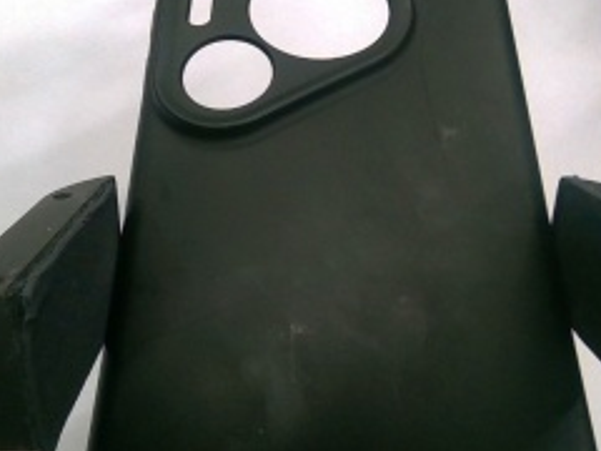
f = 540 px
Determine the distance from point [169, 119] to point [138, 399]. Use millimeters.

approximately 51 mm

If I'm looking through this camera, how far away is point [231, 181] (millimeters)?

approximately 100 mm

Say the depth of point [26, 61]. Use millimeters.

approximately 191 mm

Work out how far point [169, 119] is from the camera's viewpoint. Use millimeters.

approximately 104 mm

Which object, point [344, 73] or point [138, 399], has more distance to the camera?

point [344, 73]

